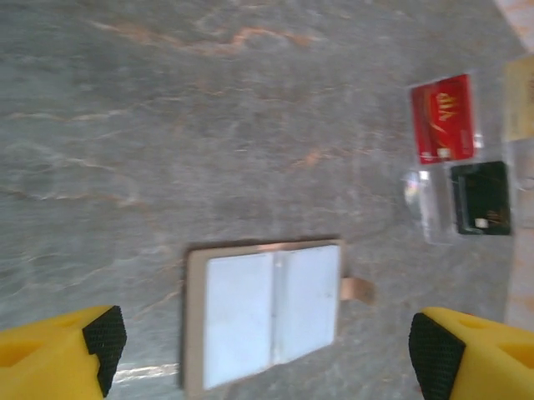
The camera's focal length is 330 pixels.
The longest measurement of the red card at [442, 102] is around 8.9 cm.
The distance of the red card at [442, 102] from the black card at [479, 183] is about 10.6 cm.
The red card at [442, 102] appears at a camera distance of 35.8 cm.
